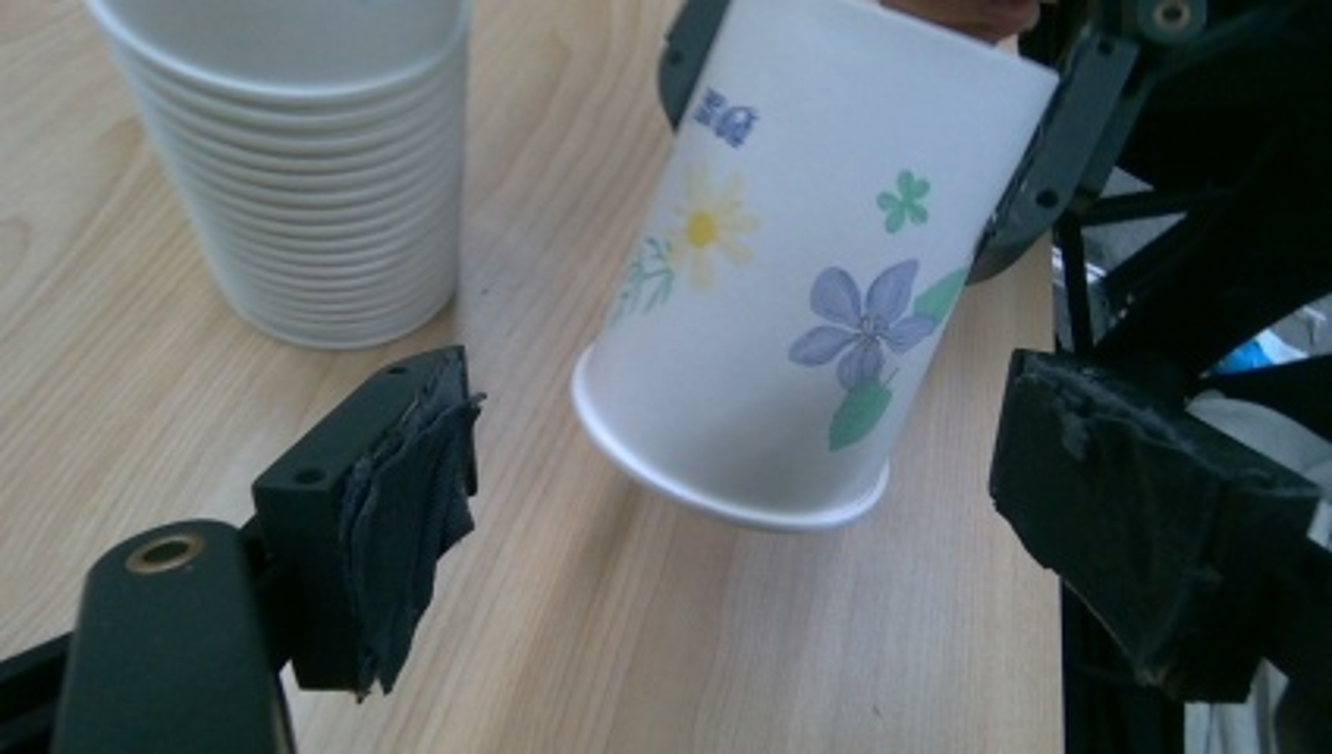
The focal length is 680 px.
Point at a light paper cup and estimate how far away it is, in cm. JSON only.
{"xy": [859, 127], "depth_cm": 9.9}
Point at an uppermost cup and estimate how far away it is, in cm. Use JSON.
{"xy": [256, 48], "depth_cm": 12.2}
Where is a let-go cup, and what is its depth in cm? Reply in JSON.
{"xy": [303, 92], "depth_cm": 12.9}
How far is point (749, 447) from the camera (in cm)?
11.8
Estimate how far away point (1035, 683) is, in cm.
21.5
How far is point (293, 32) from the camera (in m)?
0.120
